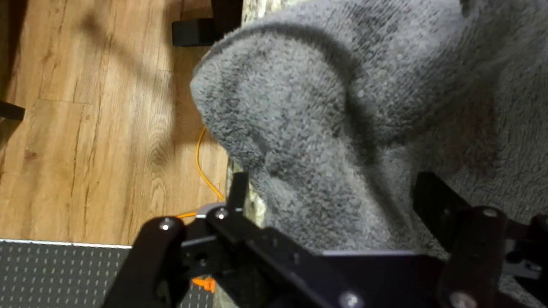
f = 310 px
pixel 320,108 farther than pixel 218,278 by ... 2.7 centimeters
the wooden floor @ 107,140 z distance from camera ... 99.3 centimeters
the grey towel @ 295,115 distance from viewpoint ... 13.6 centimeters
farther from lens, pixel 224,114 or pixel 93,144 ... pixel 93,144
d(the grey towel @ 295,115, the wooden floor @ 107,140) ... 101.4 centimeters
pixel 241,139 camera range ... 17.0 centimeters
depth at pixel 365,67 ... 15.4 centimeters
pixel 168,90 z distance from camera ... 103.3 centimeters
